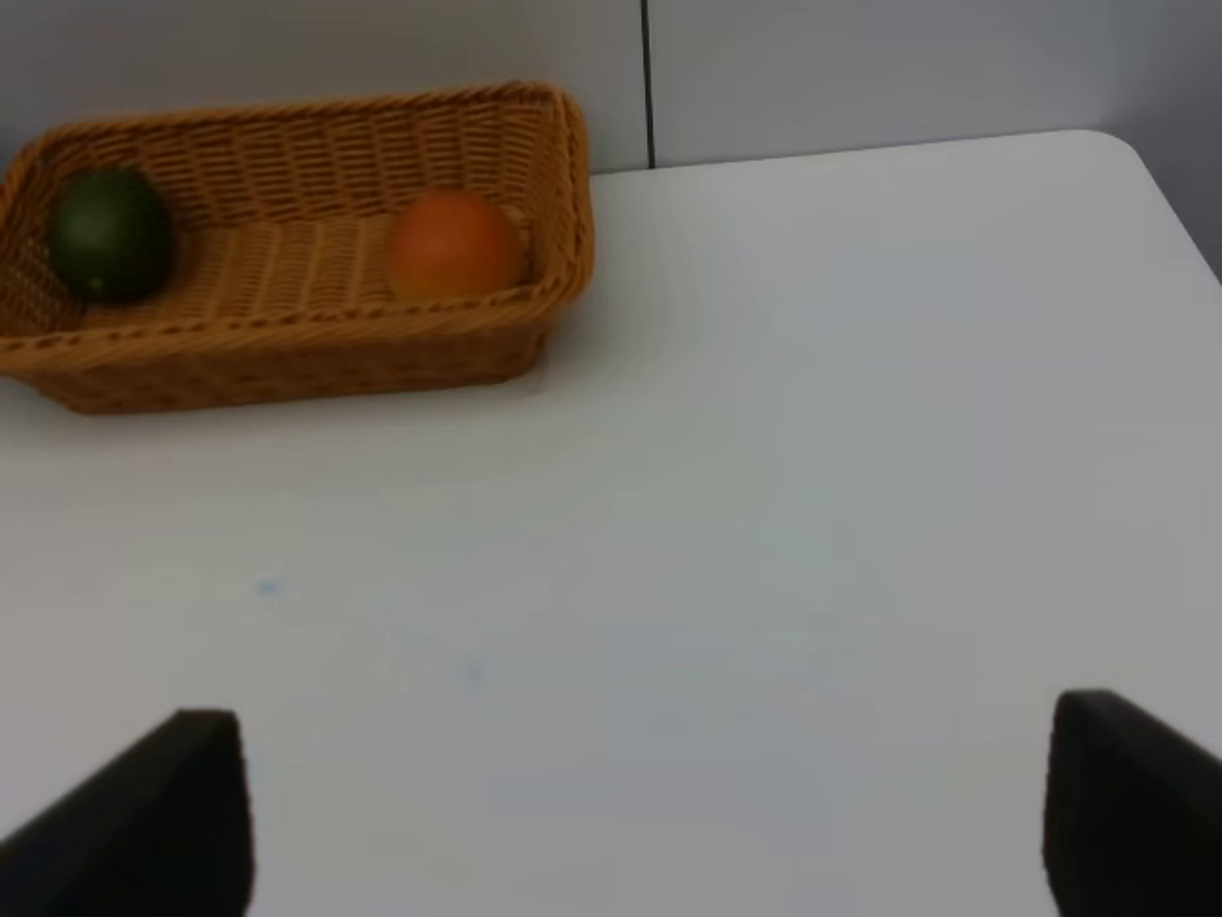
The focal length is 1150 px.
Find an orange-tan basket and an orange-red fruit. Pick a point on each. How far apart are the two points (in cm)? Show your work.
Orange-tan basket: pixel (287, 354), depth ≈ 50.5 cm
Orange-red fruit: pixel (455, 243), depth ≈ 54.1 cm
Offset in the image plane ≈ 8.8 cm
Depth offset = 54.1 - 50.5 = 3.6 cm
Straight-line distance = sqrt(offset in the image plane^2 + depth offset^2) = sqrt(8.8^2 + 3.6^2) = 9.5 cm
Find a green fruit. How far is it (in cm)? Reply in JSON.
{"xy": [109, 234], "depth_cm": 56.7}
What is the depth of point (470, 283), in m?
0.542
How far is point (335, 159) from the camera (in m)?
0.631
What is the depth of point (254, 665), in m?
0.455
